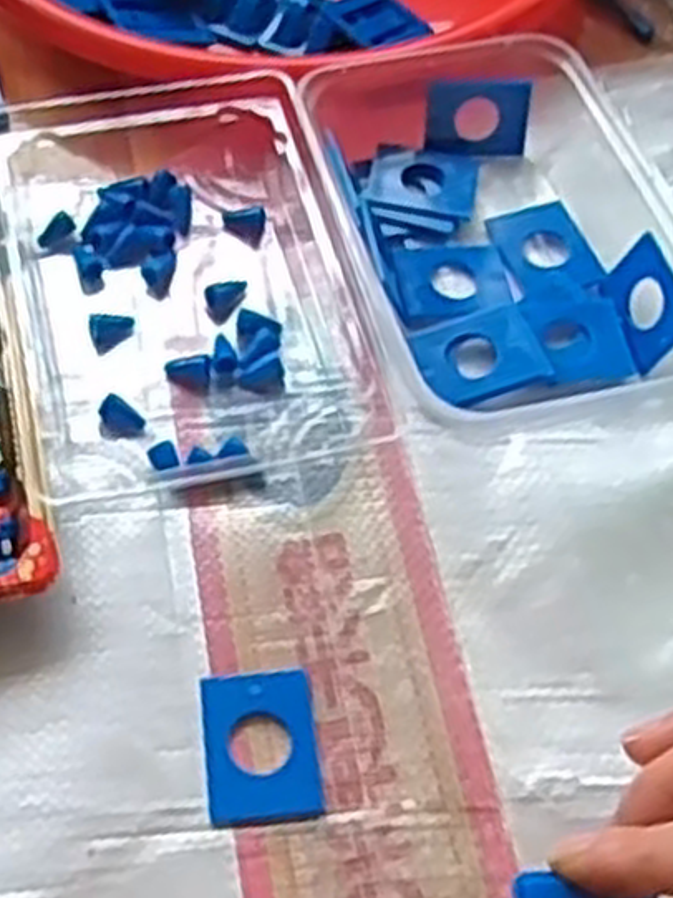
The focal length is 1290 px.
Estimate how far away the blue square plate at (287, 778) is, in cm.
36.4
